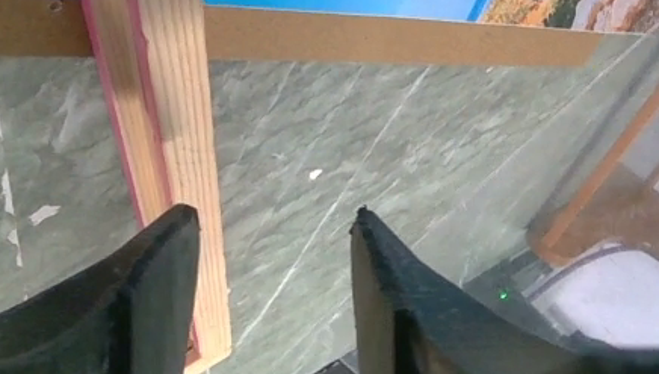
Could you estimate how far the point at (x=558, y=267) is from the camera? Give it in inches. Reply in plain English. The point at (x=558, y=267) appears at a camera distance of 23.0 inches.
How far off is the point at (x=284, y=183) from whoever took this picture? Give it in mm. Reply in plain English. In this image, the depth of the point at (x=284, y=183) is roughly 259 millimeters.
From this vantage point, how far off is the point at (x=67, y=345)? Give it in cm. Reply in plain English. The range from the camera to the point at (x=67, y=345) is 7.1 centimeters.
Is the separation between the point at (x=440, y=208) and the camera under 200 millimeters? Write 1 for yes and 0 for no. 0
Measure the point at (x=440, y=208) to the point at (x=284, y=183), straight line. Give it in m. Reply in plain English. The Euclidean distance from the point at (x=440, y=208) to the point at (x=284, y=183) measures 0.153 meters.
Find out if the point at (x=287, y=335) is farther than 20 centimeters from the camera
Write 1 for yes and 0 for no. 1
